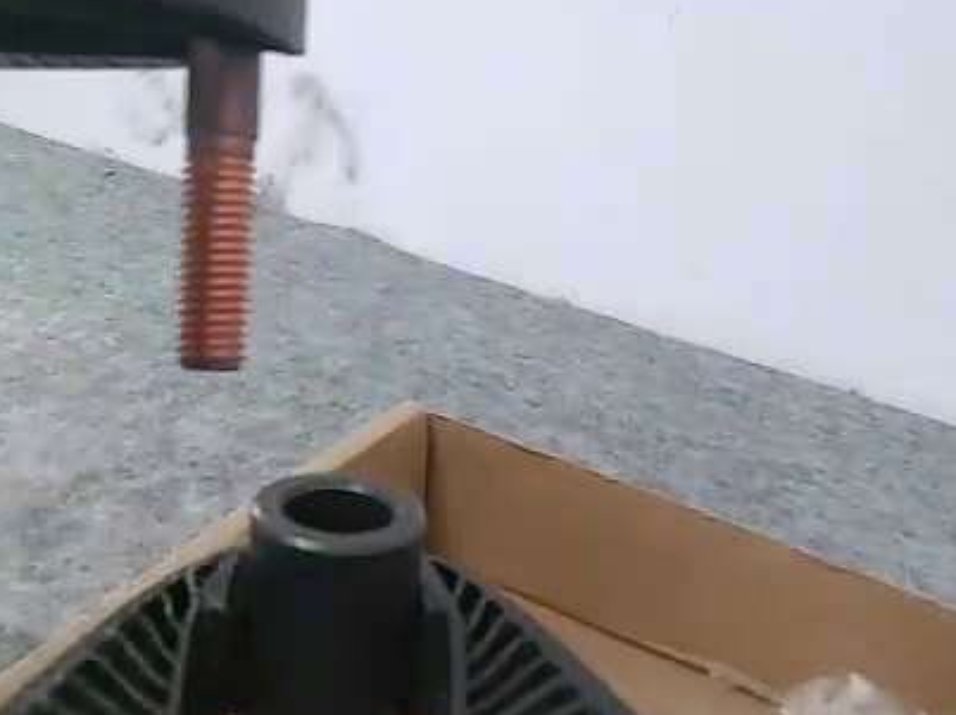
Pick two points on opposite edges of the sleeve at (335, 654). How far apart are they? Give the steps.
Physical span ≈ 1.9 cm
Opposite edges: (248, 651), (419, 657)
Apparent span = √((419 - 248)² + (657 - 651)²) = 171 px
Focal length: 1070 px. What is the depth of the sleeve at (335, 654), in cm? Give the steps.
Distance = focal length · physical span / apparent span = 1070 · 1.9 / 171 = 11.9 cm
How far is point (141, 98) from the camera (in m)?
0.508
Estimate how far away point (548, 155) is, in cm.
41.7
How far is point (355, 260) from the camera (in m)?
0.443
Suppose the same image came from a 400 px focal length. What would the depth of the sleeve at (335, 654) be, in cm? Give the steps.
Distance = focal length · physical span / apparent span = 400 · 1.9 / 171 = 4.4 cm
